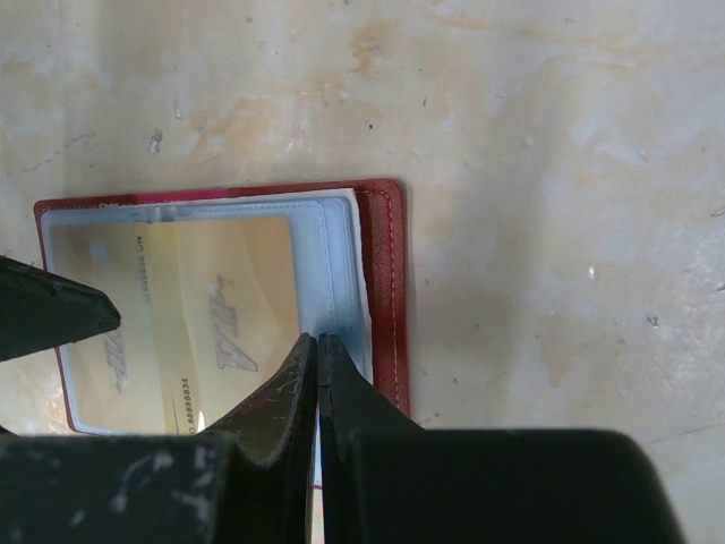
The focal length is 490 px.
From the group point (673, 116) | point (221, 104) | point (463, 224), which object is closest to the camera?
point (673, 116)

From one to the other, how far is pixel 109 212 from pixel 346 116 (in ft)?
0.342

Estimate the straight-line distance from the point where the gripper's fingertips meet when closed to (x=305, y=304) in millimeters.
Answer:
16

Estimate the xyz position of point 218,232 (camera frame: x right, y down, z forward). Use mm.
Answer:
(-50, -13, 166)

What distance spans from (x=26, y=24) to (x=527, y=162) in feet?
0.649

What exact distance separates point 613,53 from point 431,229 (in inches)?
2.39

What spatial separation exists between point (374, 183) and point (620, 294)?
2.83 inches

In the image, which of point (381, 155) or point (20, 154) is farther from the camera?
point (20, 154)

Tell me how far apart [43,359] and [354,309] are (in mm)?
165

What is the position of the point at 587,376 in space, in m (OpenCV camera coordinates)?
(0.060, 0.028, 0.134)

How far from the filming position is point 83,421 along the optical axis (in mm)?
218

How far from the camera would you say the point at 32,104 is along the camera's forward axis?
0.632 ft

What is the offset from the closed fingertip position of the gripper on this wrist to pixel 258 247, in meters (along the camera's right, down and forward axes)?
(-0.022, -0.029, 0.012)

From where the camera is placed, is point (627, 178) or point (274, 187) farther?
point (274, 187)

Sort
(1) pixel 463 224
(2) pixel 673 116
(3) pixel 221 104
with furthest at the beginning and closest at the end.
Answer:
(3) pixel 221 104 > (1) pixel 463 224 > (2) pixel 673 116

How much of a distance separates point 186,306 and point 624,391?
0.145 meters

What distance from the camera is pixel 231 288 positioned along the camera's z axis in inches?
6.65

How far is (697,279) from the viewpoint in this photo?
0.397 ft

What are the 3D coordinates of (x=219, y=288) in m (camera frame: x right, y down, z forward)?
(-0.051, 0.006, 0.171)

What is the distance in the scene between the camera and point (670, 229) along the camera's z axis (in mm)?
121

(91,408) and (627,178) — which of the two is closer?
(627,178)

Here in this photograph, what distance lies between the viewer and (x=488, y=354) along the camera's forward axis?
143mm

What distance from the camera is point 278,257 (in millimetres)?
158

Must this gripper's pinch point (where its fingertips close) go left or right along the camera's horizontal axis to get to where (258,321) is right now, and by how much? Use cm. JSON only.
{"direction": "left", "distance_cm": 2.3}

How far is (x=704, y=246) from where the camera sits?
0.392ft

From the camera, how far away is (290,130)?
0.153 meters

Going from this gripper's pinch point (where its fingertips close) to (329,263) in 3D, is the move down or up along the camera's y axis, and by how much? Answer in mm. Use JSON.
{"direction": "up", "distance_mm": 24}
